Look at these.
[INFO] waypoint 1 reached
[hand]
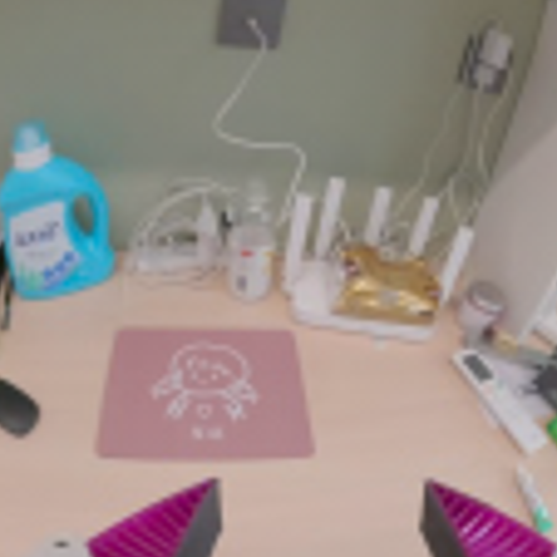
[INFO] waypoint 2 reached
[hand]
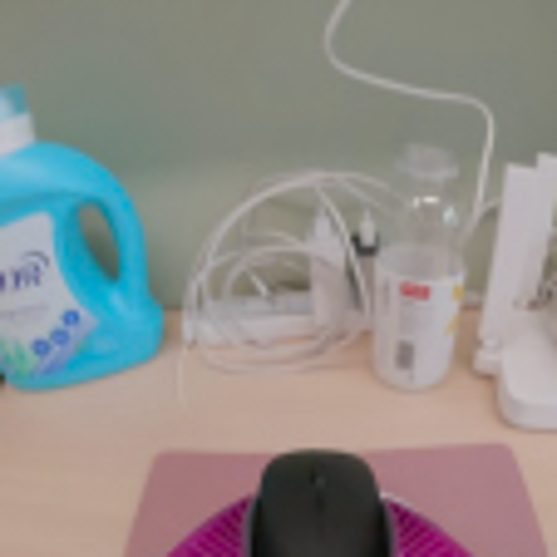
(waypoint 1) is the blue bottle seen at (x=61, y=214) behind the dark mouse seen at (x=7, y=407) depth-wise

yep

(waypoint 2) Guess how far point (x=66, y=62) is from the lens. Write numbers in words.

three hundred fifty-three millimetres

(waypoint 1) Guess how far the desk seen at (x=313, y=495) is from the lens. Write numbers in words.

four hundred thirty-three millimetres

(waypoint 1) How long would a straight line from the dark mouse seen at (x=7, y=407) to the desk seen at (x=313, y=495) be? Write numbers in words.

three hundred ninety-four millimetres

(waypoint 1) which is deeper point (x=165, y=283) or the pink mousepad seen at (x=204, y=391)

point (x=165, y=283)

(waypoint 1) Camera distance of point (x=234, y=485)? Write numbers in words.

four hundred thirty-four millimetres

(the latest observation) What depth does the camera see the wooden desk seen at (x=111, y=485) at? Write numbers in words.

two hundred sixty-seven millimetres

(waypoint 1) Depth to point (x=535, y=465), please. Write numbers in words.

four hundred seventy-eight millimetres

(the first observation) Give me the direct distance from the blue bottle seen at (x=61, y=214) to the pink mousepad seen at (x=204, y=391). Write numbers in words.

three hundred twenty-eight millimetres

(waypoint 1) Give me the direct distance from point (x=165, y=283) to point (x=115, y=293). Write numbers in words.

eighty-three millimetres

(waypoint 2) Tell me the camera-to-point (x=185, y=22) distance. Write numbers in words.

three hundred thirty-seven millimetres

